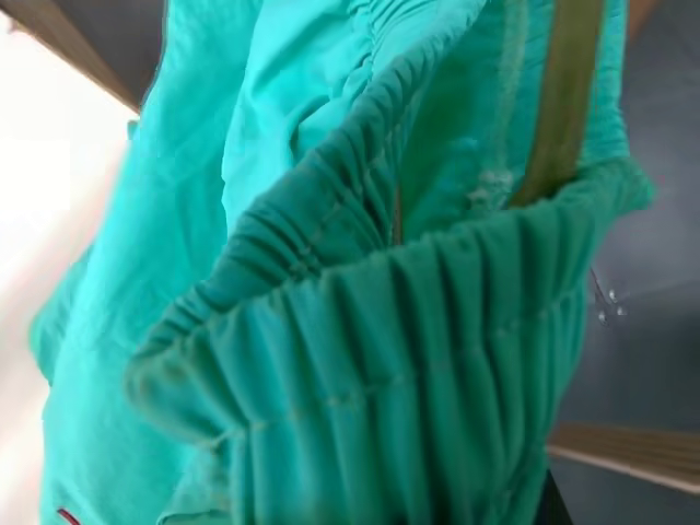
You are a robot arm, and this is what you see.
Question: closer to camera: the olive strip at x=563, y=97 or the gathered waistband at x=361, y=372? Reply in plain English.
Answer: The gathered waistband is closer.

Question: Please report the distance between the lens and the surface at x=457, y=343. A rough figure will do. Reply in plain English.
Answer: The depth is 7 cm.

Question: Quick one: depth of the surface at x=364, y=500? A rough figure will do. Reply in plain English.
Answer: The depth is 7 cm.

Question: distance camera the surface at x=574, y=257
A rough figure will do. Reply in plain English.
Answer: About 8 cm.

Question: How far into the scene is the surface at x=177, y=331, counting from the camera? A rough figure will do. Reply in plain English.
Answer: I'd say 7 cm.

